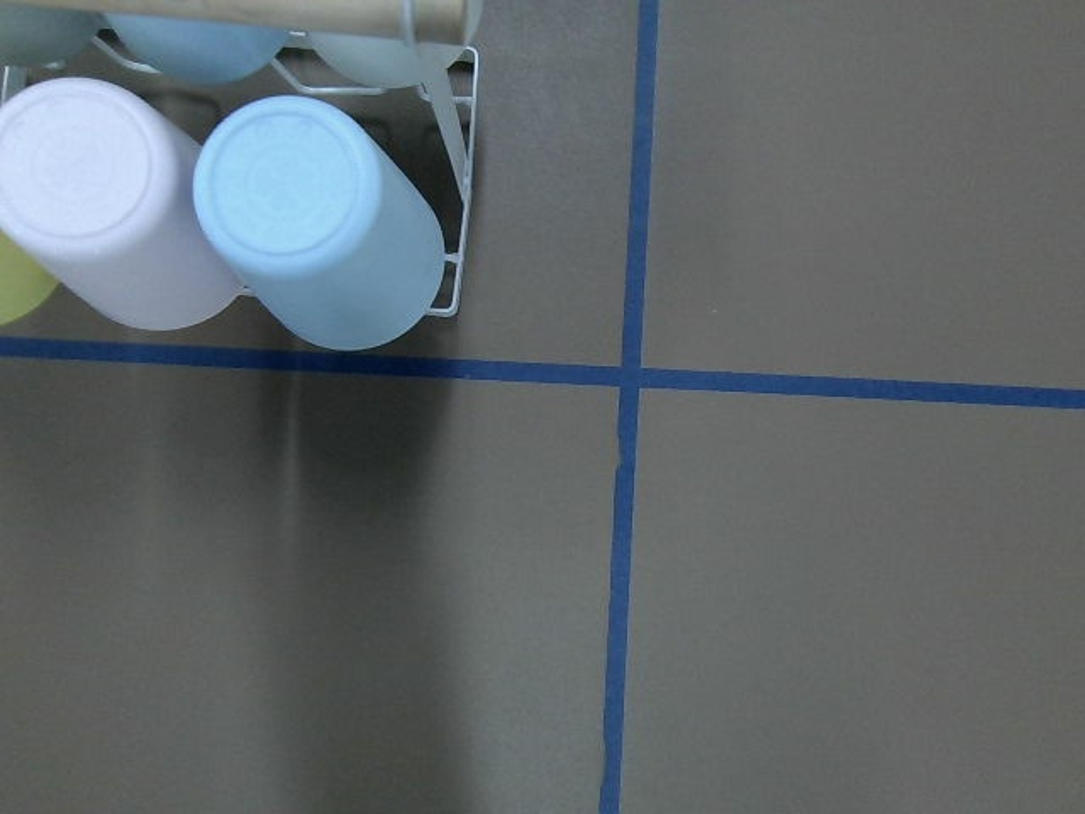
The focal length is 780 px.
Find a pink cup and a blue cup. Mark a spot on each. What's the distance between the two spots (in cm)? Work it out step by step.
Pink cup: pixel (111, 195), depth ≈ 23.3 cm
Blue cup: pixel (322, 212), depth ≈ 23.1 cm
Gap across the image ≈ 6.4 cm
Depth gap = 23.3 - 23.1 = 0.2 cm
Distance = √(gap across the image² + depth gap²) = √(6.4² + 0.2²) = 6.4 cm
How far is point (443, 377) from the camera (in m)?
0.39
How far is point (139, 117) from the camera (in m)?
0.24
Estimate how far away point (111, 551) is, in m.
0.39
